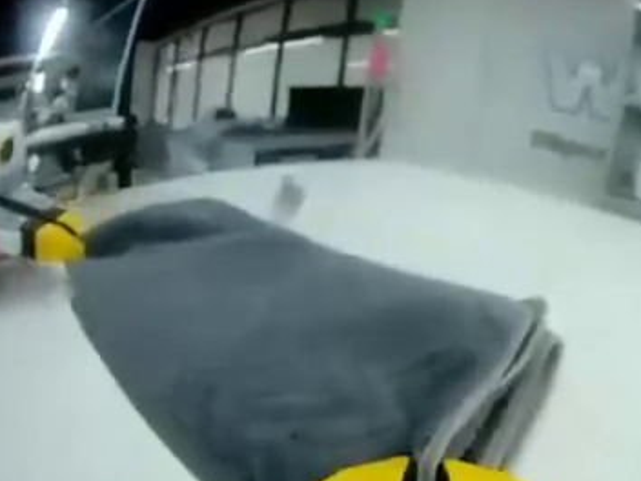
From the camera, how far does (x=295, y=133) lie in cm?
253.9

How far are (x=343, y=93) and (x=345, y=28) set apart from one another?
2.812 ft

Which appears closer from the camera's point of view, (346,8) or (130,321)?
(130,321)

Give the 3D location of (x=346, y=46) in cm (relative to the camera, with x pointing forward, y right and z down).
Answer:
(368.2, 16.9, -202.0)

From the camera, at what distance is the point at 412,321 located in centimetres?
17.6

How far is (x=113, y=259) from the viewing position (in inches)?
10.21

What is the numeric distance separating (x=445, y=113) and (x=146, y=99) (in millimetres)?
5291

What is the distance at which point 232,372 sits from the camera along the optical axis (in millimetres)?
160

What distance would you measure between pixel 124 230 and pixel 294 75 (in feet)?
14.237

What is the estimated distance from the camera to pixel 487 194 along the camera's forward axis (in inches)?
30.92

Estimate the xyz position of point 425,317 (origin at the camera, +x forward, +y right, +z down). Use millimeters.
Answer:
(178, 50, 37)

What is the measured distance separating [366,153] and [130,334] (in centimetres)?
278.5

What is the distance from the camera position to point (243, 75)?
15.537ft

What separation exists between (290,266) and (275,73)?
4.629 m

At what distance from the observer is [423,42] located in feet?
8.278

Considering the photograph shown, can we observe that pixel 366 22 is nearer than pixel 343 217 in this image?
No

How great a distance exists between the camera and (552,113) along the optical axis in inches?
84.89

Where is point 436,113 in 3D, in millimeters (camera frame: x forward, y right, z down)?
(2615, 792, -934)

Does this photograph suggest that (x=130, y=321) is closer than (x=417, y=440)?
No

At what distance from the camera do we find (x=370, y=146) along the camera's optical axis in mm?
2819

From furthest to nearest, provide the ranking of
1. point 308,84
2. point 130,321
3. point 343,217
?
point 308,84 > point 343,217 > point 130,321

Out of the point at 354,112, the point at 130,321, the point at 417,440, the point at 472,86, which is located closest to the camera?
the point at 417,440

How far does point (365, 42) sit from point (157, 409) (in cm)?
398.8
